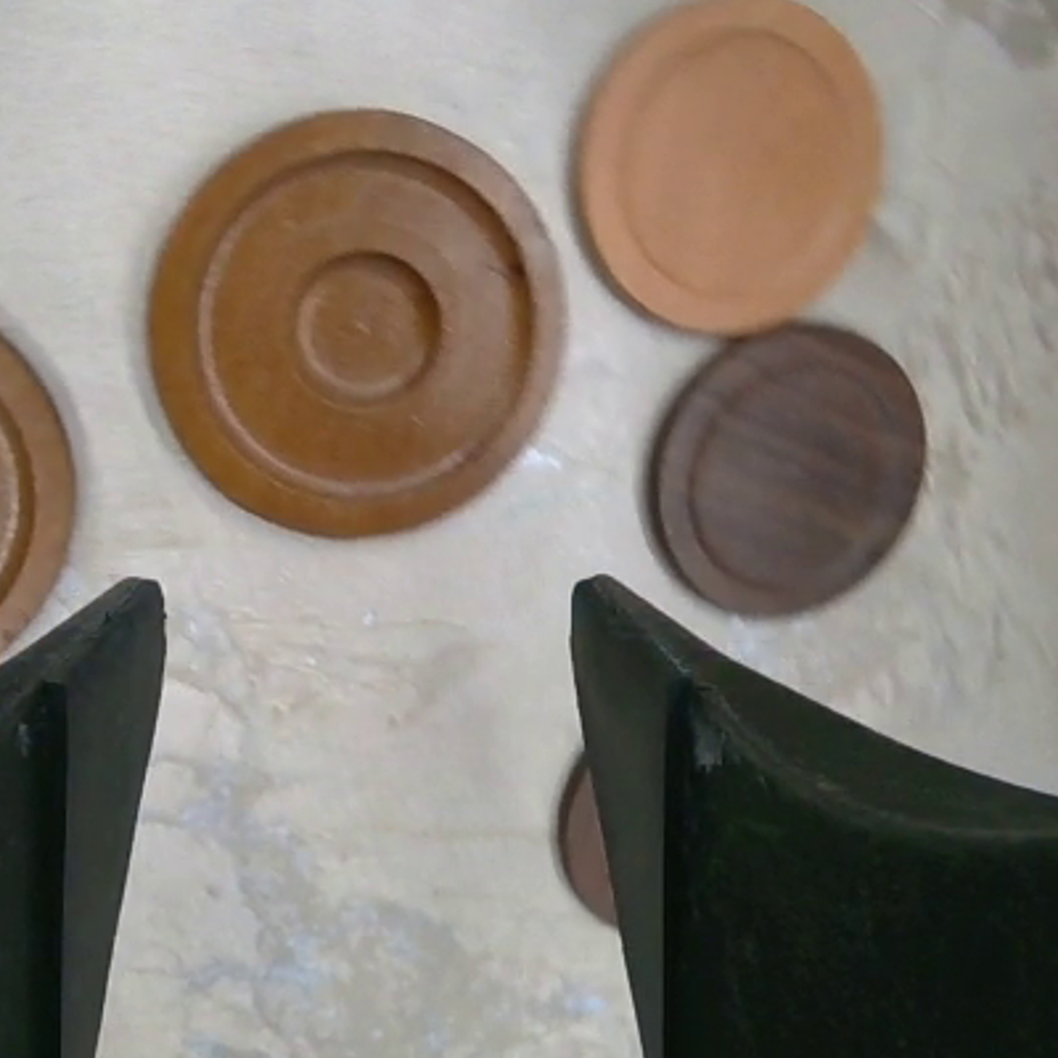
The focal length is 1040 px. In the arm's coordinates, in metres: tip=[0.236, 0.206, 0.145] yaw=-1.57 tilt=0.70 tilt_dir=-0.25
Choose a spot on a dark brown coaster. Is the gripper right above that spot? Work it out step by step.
Dark brown coaster: pixel (786, 469)
Where the gripper would land: (272, 441)
Error right in the picture ≈ 0.152 m
Error up in the picture ≈ -0.015 m
Picture right, in the arm's axes = (cos(yaw), sin(yaw)) = (cos(-1.57), sin(-1.57)) = (0.001, -1.000)
Picture up, in the arm's axes = (-sin(yaw), cos(yaw)) = (1.000, 0.001)
Move = error right × picture right + error up × picture up = 0.152 × (0.001, -1.000) + (-0.015) × (1.000, 0.001) = (-0.015, -0.152) m
New position = tip + move = (0.236, 0.206) + (-0.015, -0.152) = (0.221, 0.054) m
Distance to move = √((-0.015)² + (-0.152)²) = 0.153 m
Lined up (within 0.02 m)? 0.153 ≥ 0.02, so no
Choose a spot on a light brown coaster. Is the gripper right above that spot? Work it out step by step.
Light brown coaster: pixel (728, 160)
Where the gripper would land: (272, 441)
Error right in the picture ≈ 0.125 m
Error up in the picture ≈ 0.072 m
Picture right, in the arm's axes = (cos(yaw), sin(yaw)) = (cos(-1.57), sin(-1.57)) = (0.001, -1.000)
Picture up, in the arm's axes = (-sin(yaw), cos(yaw)) = (1.000, 0.001)
Move = error right × picture right + error up × picture up = 0.125 × (0.001, -1.000) + 0.072 × (1.000, 0.001) = (0.072, -0.125) m
New position = tip + move = (0.236, 0.206) + (0.072, -0.125) = (0.308, 0.081) m
Distance to move = √(0.072² + (-0.125)²) = 0.144 m
Lined up (within 0.02 m)? 0.144 ≥ 0.02, so no
